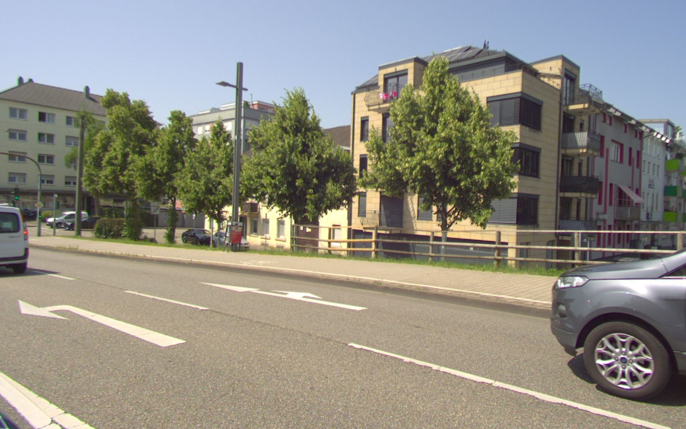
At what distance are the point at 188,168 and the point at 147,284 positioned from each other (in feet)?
53.0

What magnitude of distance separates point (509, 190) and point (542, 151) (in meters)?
14.8

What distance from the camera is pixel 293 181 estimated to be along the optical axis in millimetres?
19673

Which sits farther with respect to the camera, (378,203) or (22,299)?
(378,203)

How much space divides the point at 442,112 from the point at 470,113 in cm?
131

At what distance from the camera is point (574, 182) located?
26958 millimetres

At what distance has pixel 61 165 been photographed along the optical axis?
6650 cm

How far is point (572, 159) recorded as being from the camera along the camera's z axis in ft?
96.2

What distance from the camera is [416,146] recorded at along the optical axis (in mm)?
15283

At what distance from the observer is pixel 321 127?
69.7 feet

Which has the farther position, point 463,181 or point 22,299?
point 463,181

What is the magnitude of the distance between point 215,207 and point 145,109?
1551 cm

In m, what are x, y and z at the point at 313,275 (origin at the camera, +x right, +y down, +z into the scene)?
(-0.72, 1.48, 11.26)

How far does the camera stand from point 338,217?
3371cm

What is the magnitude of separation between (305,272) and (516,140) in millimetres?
8206

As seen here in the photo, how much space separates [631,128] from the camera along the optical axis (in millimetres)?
37718

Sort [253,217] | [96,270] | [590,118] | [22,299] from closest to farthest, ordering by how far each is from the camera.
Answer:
[22,299] → [96,270] → [590,118] → [253,217]

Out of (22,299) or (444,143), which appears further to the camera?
(444,143)

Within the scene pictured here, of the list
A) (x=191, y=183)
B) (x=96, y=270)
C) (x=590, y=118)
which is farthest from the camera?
(x=590, y=118)

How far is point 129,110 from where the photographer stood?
36.8 m

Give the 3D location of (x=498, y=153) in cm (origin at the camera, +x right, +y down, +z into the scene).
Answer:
(515, -197, 1457)

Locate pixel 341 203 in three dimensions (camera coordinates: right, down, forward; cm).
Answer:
(-6, -52, 2177)

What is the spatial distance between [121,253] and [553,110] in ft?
80.6
